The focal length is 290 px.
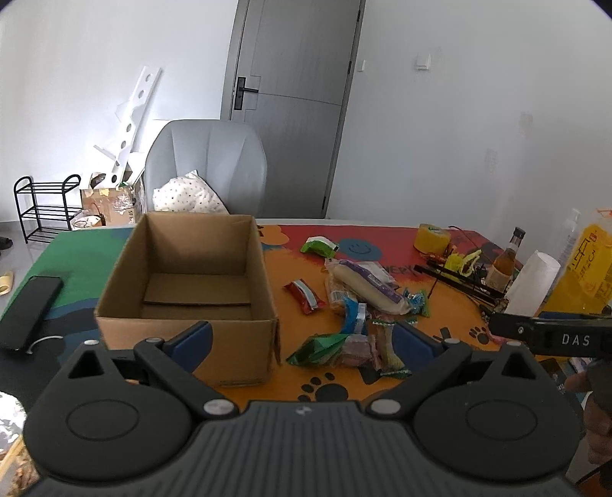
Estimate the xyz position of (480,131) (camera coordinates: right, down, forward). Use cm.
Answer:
(67.4, -46.9, 84.3)

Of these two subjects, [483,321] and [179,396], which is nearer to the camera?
[179,396]

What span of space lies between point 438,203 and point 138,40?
2090 millimetres

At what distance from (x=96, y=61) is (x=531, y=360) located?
91.82 inches

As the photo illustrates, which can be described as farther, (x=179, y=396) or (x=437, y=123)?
(x=437, y=123)

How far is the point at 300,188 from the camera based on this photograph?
7.236 ft

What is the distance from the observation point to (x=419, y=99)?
3.804ft

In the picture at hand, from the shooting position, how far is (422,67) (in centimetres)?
107.9

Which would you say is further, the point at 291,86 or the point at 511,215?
the point at 291,86

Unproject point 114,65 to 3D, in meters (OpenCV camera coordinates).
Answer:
(-1.279, -1.298, 1.284)

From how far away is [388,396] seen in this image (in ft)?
0.21

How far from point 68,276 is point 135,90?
171.6 cm

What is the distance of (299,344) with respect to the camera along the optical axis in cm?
34.1

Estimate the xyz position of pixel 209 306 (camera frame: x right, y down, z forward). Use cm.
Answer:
(-12.5, 6.7, 36.2)

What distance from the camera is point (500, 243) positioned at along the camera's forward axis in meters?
0.81

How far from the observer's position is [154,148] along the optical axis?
3.031 ft

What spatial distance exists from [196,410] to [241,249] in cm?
35.9

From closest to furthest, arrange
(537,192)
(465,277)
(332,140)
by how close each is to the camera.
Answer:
(465,277) → (537,192) → (332,140)

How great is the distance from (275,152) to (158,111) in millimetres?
913

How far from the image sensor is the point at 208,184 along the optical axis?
1089 mm

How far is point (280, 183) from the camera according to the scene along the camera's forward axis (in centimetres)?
214.0

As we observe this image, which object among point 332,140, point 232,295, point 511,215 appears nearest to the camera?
point 232,295

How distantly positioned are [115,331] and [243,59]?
1.98 meters
